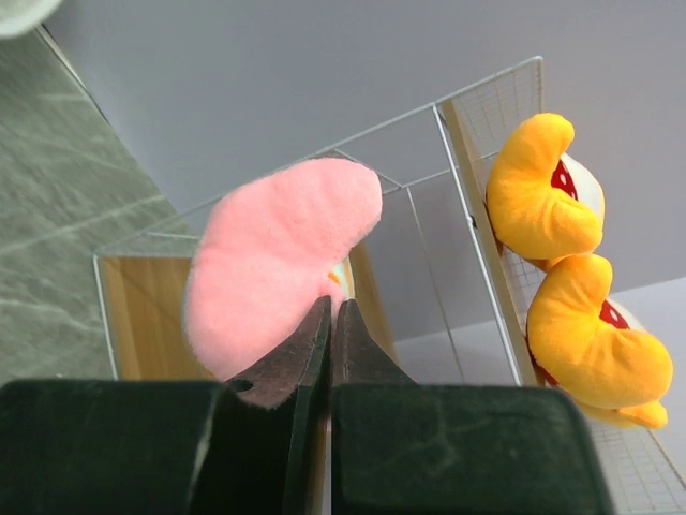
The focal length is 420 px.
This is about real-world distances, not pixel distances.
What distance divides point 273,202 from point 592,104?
44.1 centimetres

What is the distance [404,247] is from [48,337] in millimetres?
418

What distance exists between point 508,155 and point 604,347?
0.463 ft

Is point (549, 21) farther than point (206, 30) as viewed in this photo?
No

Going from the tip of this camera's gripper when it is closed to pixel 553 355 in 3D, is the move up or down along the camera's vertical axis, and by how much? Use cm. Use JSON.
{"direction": "down", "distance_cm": 4.9}

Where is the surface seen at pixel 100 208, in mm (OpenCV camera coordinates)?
(-299, -55, 498)

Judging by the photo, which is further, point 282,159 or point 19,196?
point 282,159

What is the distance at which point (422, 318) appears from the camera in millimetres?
644

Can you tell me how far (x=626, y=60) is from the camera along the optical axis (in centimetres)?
42.1

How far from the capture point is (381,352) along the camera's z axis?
0.094 meters

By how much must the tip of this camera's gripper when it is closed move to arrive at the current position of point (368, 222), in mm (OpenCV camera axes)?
(11, -30, 2)

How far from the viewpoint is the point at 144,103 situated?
0.539 m

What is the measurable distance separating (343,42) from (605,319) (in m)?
0.375

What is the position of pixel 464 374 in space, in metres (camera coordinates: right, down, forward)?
(0.157, 0.166, 0.583)

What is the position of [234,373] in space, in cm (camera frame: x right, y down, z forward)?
(-3.8, 3.9, 13.7)

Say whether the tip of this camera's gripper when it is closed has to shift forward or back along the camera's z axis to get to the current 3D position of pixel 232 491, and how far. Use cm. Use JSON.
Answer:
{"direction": "back", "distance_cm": 11.1}

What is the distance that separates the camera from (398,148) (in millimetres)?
522

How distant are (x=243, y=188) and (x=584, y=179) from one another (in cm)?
31.9

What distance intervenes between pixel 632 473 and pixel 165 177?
0.640m

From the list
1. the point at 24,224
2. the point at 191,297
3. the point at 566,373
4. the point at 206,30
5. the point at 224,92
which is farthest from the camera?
the point at 224,92

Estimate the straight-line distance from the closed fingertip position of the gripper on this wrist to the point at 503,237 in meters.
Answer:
0.195

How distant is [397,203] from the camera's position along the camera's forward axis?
0.553 m

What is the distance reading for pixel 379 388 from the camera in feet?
0.110

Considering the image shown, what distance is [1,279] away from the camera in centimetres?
38.7

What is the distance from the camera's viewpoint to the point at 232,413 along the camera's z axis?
0.122 feet

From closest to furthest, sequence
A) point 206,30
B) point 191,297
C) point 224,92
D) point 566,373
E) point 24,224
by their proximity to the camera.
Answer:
point 191,297 → point 566,373 → point 24,224 → point 206,30 → point 224,92

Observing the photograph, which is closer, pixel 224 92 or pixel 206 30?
pixel 206 30
